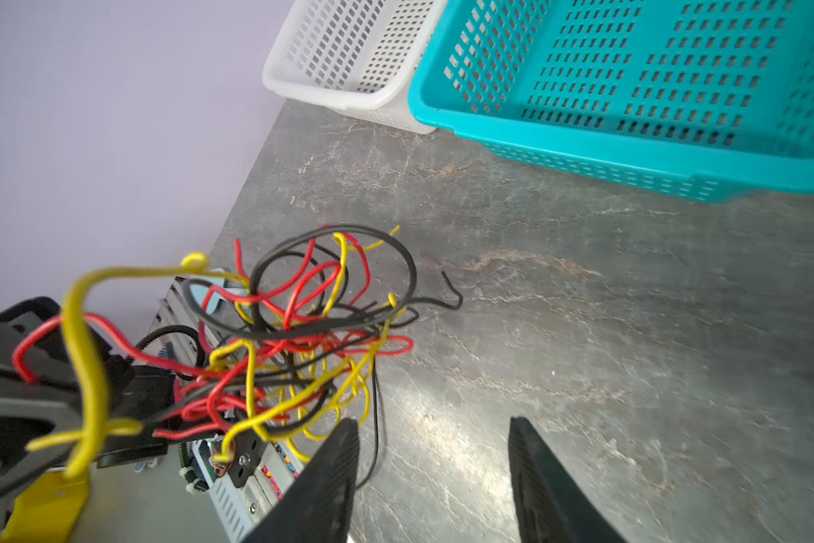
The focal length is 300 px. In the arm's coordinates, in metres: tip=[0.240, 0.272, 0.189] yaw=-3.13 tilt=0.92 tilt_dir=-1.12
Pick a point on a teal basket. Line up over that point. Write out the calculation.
Teal basket: pixel (698, 100)
Where the gripper would land: (539, 397)
Offset right in the image ≈ 0.146 m
Offset up in the image ≈ 0.205 m
Image right, in the arm's axes = (cos(yaw), sin(yaw)) = (cos(-3.13), sin(-3.13)) = (-1.000, -0.012)
Image up, in the arm's axes = (-sin(yaw), cos(yaw)) = (0.012, -1.000)
Move = offset right × image right + offset up × image up = 0.146 × (-1.000, -0.012) + 0.205 × (0.012, -1.000) = (-0.144, -0.207) m
New position = tip + move = (0.240, 0.272) + (-0.144, -0.207) = (0.096, 0.065) m
Distance to move = √((-0.144)² + (-0.207)²) = 0.252 m
Lined up before the move (within 0.02 m)? 0.252 ≥ 0.02, so no
